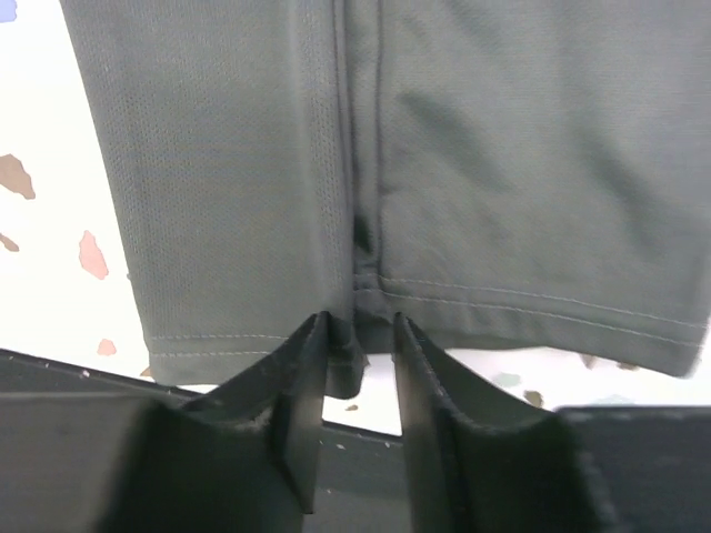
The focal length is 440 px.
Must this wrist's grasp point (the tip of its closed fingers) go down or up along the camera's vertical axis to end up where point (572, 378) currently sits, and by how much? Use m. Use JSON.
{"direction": "down", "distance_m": 0.023}

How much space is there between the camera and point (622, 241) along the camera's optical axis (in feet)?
0.461

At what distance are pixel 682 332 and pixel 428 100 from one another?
112 millimetres

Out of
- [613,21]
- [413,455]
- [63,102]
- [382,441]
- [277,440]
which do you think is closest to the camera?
[277,440]

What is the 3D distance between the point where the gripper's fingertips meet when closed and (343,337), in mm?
11

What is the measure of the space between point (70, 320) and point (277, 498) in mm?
164

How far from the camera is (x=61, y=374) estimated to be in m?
0.192

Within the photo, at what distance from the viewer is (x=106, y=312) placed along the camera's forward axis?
0.181 m

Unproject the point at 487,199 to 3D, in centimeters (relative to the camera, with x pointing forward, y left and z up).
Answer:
(14.6, -4.1, 2.5)

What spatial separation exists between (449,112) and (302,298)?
0.262 ft

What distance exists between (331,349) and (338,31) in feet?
0.340

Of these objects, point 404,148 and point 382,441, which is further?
point 382,441

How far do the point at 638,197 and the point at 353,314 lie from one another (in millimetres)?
99

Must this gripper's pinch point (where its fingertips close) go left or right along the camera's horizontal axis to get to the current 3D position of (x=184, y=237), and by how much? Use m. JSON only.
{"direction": "left", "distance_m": 0.063}

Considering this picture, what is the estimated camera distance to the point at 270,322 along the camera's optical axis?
0.164m

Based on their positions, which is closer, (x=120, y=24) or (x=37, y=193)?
(x=120, y=24)

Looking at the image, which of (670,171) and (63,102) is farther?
(63,102)

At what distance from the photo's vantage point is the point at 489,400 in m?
0.076

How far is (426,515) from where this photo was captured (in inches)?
3.07

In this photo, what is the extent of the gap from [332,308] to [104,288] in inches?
3.86

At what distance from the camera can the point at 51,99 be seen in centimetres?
15.2

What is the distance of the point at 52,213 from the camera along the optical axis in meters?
0.168

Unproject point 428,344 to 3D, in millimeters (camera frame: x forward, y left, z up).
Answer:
(112, -16, -18)

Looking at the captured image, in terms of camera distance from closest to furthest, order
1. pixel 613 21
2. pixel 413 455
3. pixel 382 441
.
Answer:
pixel 413 455 < pixel 613 21 < pixel 382 441

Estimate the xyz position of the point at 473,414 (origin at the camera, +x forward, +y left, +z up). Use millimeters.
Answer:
(67, -17, -22)

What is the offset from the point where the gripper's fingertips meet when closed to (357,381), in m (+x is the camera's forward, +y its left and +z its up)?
(0.018, 0.001, -0.024)

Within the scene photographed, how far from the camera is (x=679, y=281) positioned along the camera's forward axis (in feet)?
0.458
